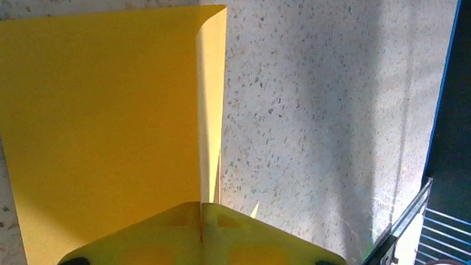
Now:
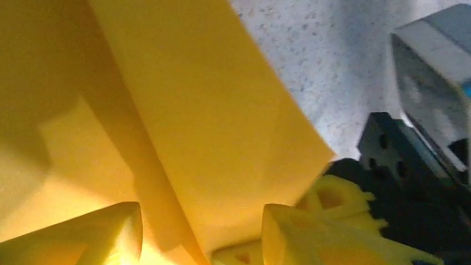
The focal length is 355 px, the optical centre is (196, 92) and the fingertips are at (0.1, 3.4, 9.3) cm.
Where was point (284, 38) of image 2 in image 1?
[250, 123]
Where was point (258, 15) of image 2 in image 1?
[226, 107]
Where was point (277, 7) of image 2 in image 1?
[244, 98]
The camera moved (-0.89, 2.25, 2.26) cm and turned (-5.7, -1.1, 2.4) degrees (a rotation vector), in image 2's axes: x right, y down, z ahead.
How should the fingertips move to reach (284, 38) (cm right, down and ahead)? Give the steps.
Same point in image 1: (250, 123)
Lens distortion: small
Corrected for the turn = (250, 123) rotated by (5.7, 1.1, -2.4) degrees = (257, 85)
Parallax in y = 85 − 38 = 47 px
Pixels from centre = 85 − 92 = -7 px
Depth = (focal length × move down − pixels from centre × move ahead) / parallax = (355 × 2.25 − (-7) × 2.26) / 47 = (798.75 − (-15.82)) / 47 = 814.57 / 47 = 17.3 cm
Right of the camera = (x − centre x) × depth / focal length = (284 − 196) × 17.3 / 355 = 4.3 cm
Down from the camera = (y − centre y) × depth / focal length = (38 − 92) × 17.3 / 355 = -2.6 cm
From the fingertips = (right, down, depth) − fingertips = (4.3, -2.6, 17.3) − (0.1, 3.4, 9.3) = (4.2, -6.0, 8.0) cm
Between the fingers? no
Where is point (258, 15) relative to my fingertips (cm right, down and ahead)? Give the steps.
Same point in image 1: (226, 107)
Lens distortion: small
Corrected for the turn = (226, 107) rotated by (5.7, 1.1, -2.4) degrees = (233, 70)
Parallax in y = 70 − 15 = 55 px
Pixels from centre = 70 − 92 = -22 px
Depth = (focal length × move down − pixels from centre × move ahead) / parallax = (355 × 2.25 − (-22) × 2.26) / 55 = (798.75 − (-49.72)) / 55 = 848.47 / 55 = 15.4 cm
Right of the camera = (x − centre x) × depth / focal length = (258 − 196) × 15.4 / 355 = 2.7 cm
Down from the camera = (y − centre y) × depth / focal length = (15 − 92) × 15.4 / 355 = -3.3 cm
From the fingertips = (right, down, depth) − fingertips = (2.7, -3.3, 15.4) − (0.1, 3.4, 9.3) = (2.6, -6.7, 6.1) cm
Between the fingers? no
